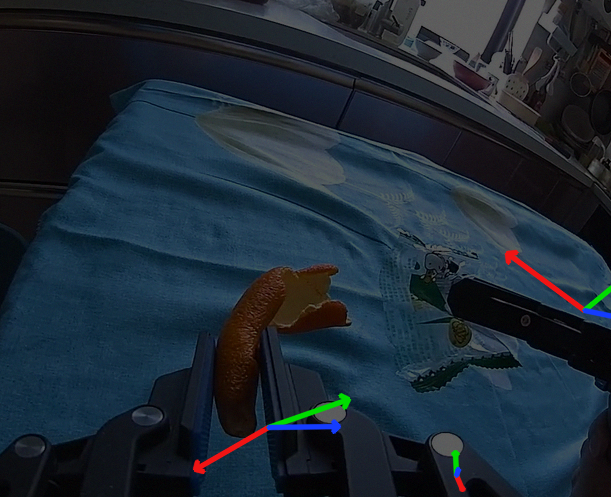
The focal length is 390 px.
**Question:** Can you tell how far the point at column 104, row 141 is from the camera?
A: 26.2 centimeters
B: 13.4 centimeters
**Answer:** A: 26.2 centimeters

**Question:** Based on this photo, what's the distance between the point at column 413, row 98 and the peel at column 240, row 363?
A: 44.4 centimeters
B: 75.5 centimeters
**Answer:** B: 75.5 centimeters

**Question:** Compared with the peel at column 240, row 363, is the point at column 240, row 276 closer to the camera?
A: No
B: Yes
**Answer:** A: No

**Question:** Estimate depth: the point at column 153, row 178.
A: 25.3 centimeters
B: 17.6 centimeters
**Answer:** A: 25.3 centimeters

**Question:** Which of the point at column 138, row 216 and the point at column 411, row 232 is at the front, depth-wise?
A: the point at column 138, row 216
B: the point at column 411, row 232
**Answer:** A: the point at column 138, row 216

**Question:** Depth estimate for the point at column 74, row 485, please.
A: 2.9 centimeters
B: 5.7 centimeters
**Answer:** B: 5.7 centimeters

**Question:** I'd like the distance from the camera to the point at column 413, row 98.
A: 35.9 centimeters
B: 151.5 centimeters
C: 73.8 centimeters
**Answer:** C: 73.8 centimeters

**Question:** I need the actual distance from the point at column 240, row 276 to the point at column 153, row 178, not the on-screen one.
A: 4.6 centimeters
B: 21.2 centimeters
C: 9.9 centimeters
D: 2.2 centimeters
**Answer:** C: 9.9 centimeters

